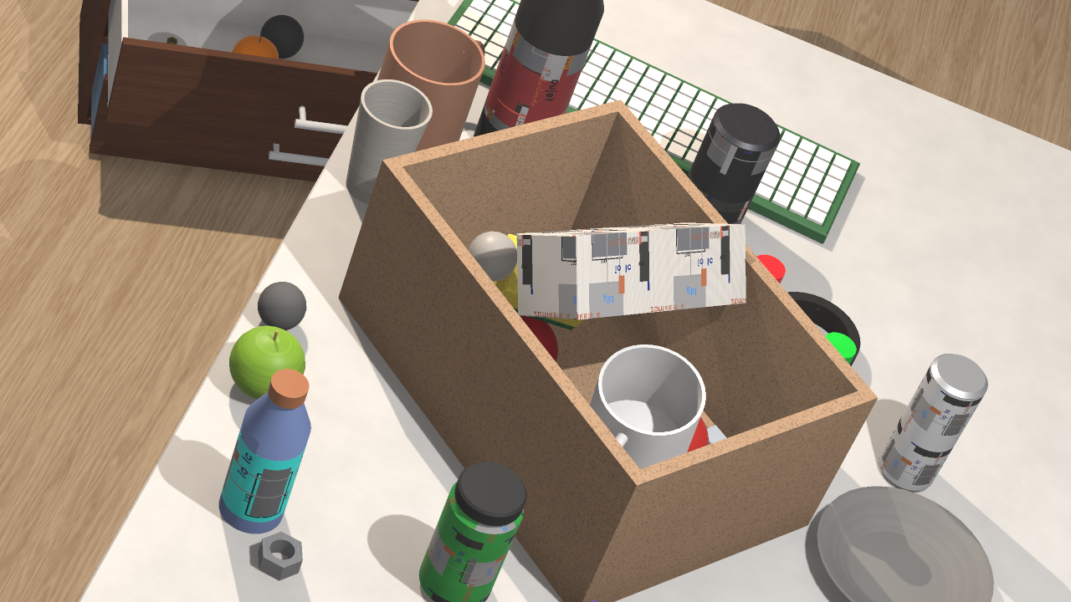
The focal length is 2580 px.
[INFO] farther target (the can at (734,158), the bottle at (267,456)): can
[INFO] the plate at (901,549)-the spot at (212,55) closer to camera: plate at (901,549)
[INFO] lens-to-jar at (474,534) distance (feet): 6.6
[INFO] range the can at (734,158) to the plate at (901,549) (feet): 1.3
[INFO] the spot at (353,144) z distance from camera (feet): 7.7
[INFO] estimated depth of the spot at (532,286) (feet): 6.9
